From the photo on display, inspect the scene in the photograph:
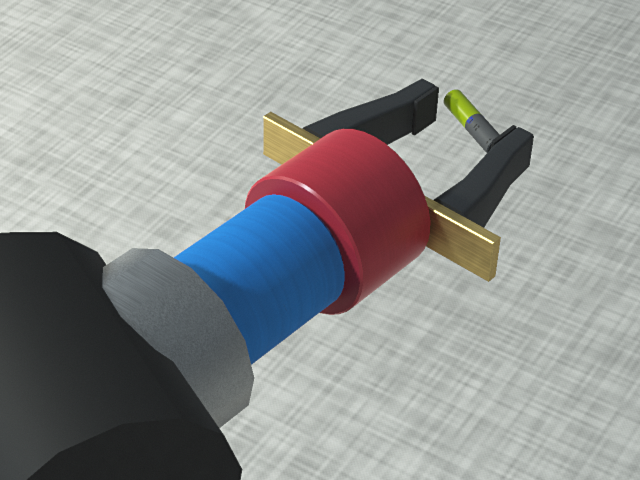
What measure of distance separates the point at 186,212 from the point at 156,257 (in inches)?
22.18

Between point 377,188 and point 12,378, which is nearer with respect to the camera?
point 12,378

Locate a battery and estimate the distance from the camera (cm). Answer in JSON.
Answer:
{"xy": [470, 118], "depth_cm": 74.7}

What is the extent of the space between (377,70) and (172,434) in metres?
0.787

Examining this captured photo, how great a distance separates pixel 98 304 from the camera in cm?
58.1

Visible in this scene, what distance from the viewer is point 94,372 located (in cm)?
54.4

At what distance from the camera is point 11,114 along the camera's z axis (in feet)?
4.168

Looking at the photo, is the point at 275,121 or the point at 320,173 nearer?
the point at 320,173

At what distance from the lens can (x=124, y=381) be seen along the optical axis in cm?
54.6

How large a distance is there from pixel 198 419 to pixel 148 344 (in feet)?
0.142

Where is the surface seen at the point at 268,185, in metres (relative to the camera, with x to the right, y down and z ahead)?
(-0.022, -0.024, 0.671)

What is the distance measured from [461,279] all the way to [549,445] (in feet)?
0.528

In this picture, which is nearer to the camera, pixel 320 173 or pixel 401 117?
pixel 320 173

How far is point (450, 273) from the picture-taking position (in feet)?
3.648

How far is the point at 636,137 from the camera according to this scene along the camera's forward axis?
1.216 meters

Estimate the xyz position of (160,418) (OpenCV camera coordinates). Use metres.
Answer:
(-0.055, 0.061, 0.535)

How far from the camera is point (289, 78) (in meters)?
1.291

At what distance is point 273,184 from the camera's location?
66.8cm
